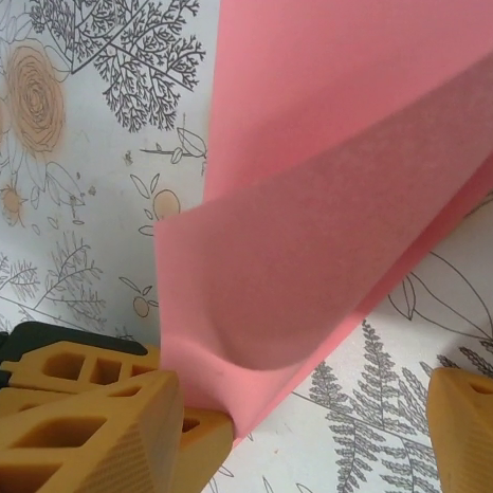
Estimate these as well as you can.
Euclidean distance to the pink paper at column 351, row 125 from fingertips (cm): 5.9
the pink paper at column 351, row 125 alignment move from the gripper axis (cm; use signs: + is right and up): [1.0, 5.5]
